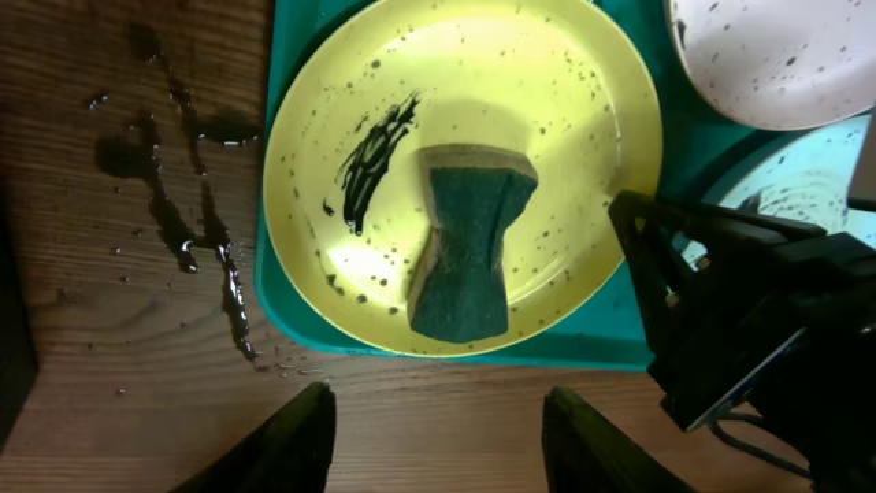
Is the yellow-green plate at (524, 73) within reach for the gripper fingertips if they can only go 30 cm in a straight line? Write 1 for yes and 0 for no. 1
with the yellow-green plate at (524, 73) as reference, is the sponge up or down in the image down
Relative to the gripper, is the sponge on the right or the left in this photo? right
